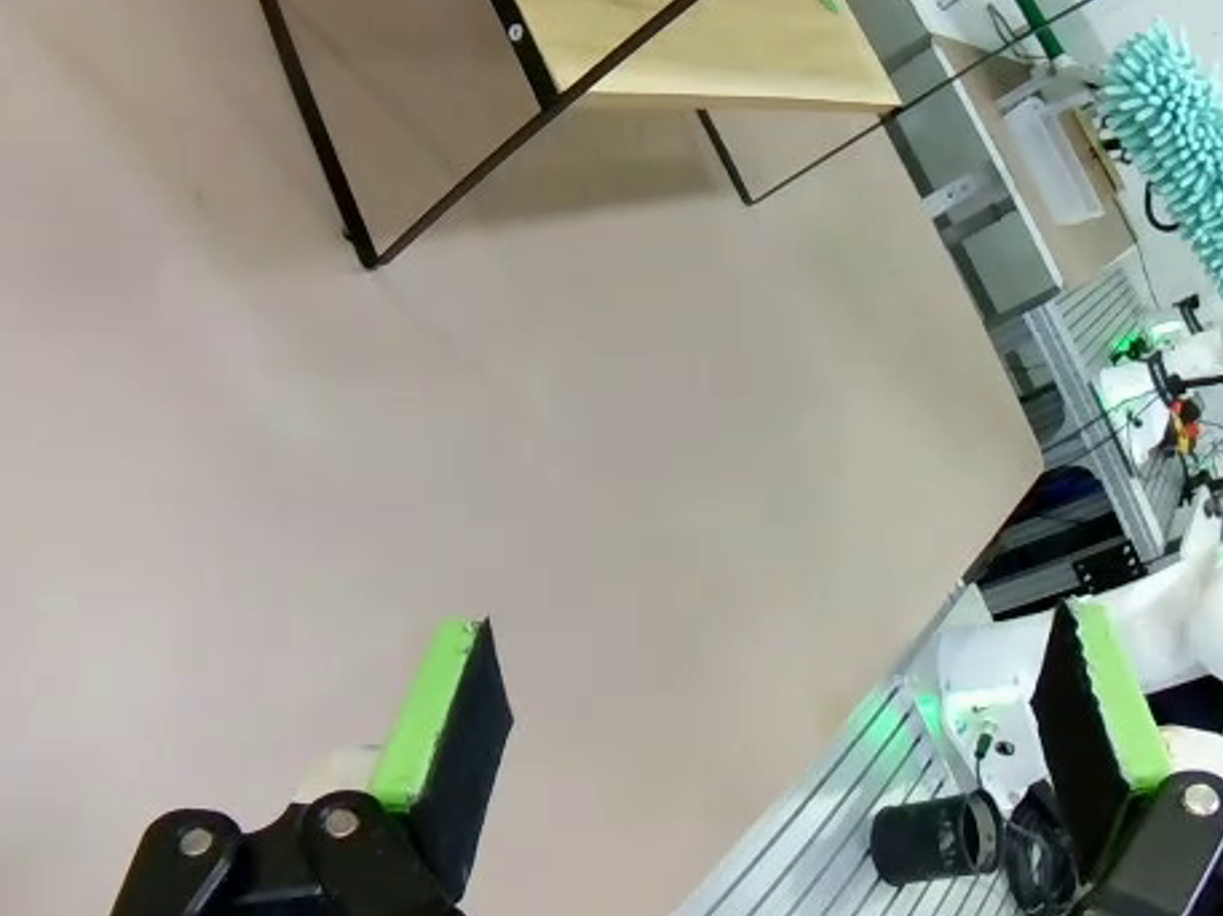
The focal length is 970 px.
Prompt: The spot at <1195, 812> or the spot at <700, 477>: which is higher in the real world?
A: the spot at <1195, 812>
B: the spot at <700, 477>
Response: A

